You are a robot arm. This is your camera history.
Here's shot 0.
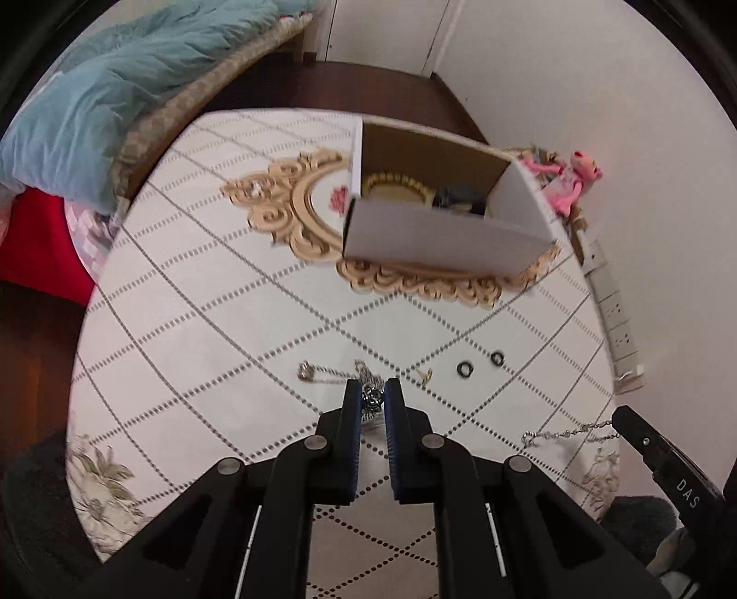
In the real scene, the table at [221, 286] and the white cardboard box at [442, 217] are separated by 6.9 inches, point to point.
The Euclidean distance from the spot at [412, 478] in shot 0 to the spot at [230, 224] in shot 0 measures 9.8 inches.
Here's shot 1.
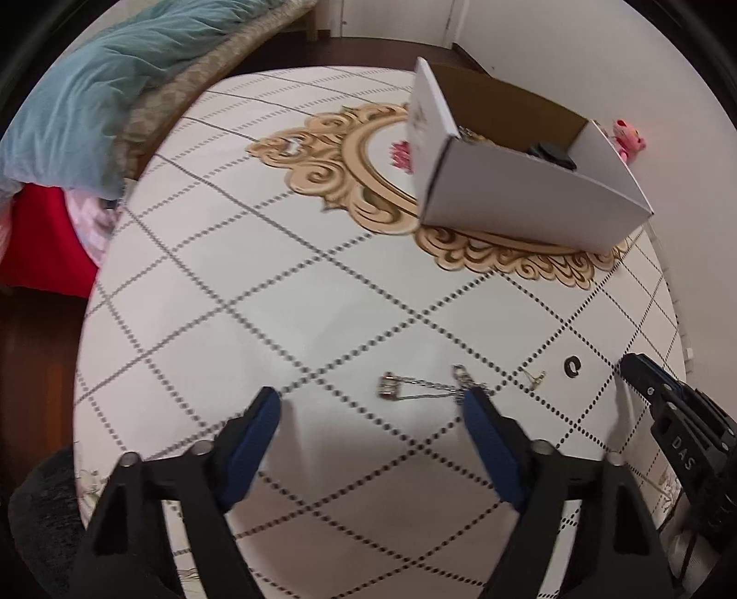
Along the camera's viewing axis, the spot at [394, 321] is 5.8 inches out.
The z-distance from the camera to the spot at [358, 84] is 9.5 inches.
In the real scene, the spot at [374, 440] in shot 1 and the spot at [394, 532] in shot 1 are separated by 2.1 inches, point to point.
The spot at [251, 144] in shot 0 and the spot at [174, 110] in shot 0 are 12.0 inches apart.
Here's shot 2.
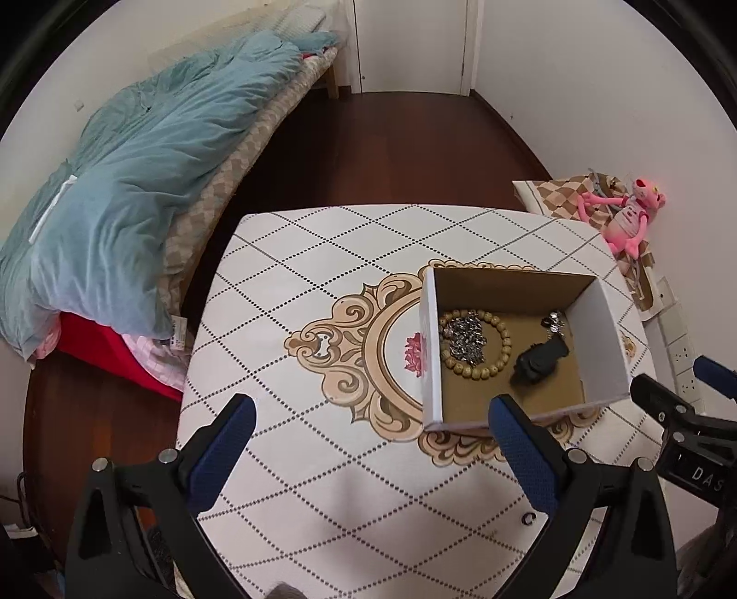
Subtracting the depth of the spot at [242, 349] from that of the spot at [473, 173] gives 33.1 inches.
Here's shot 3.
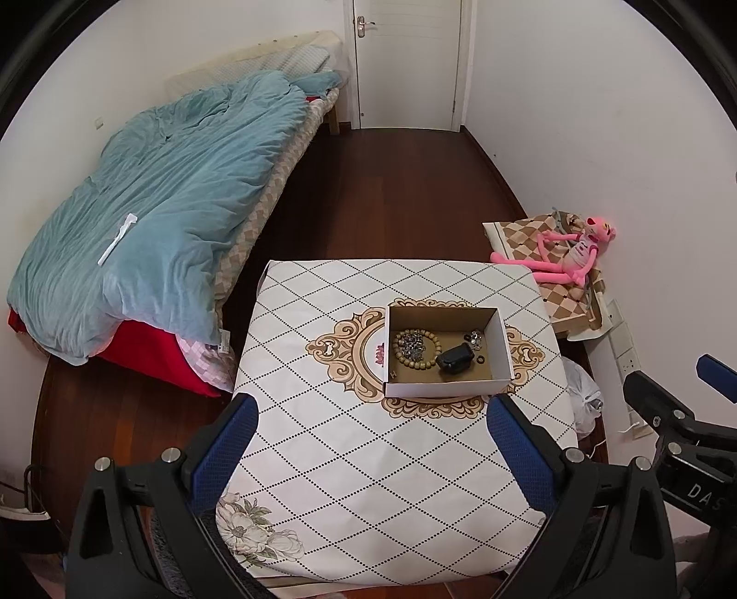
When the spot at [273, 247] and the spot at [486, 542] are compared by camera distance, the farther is the spot at [273, 247].
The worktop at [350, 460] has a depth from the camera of 14.2 inches.
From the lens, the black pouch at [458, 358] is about 15.2 inches away.
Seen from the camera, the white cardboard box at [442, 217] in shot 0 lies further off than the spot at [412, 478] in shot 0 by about 4.9 inches.
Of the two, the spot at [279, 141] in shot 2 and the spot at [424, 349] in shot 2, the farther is the spot at [279, 141] in shot 2.
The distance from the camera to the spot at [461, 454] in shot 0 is 2.5 inches.
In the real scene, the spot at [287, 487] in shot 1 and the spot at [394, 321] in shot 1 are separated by 4.0 inches, point to point.
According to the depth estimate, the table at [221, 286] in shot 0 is 7.9 inches from the camera.
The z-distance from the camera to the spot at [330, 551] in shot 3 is 11.1 inches.
